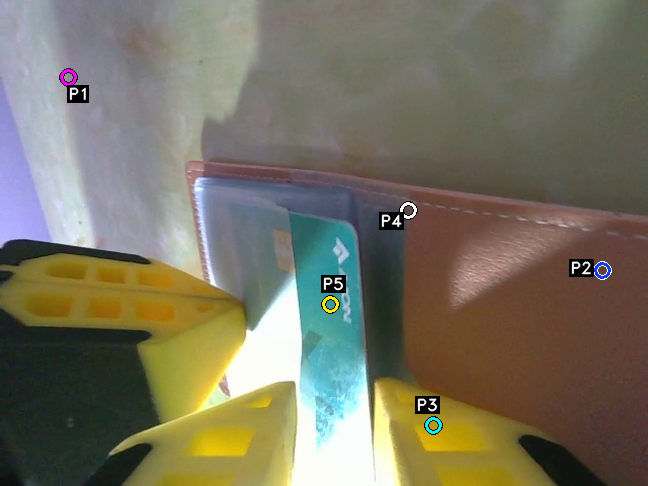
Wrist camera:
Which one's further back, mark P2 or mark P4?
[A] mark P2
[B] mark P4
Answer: [B] mark P4
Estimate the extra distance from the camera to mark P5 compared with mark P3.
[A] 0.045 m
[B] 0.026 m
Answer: [B] 0.026 m
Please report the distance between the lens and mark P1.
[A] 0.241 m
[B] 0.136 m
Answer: [A] 0.241 m
